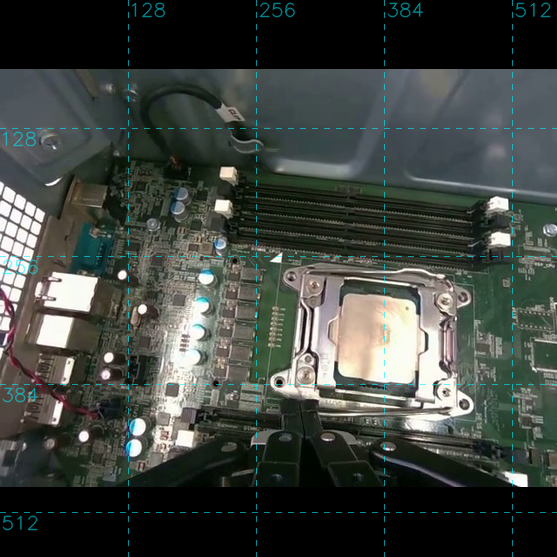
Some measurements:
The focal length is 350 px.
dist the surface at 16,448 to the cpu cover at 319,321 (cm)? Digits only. 14.6
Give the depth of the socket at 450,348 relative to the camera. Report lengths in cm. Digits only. 17.4
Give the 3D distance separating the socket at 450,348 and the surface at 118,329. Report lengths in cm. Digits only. 17.2
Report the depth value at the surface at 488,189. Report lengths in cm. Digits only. 19.7
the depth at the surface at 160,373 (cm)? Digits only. 17.6
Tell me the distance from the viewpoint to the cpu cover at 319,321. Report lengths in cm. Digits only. 17.8
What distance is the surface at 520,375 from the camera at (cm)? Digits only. 17.8
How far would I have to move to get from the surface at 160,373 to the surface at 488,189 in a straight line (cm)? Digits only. 20.9
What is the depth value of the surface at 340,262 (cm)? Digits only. 19.1
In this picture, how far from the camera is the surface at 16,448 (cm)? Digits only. 14.5
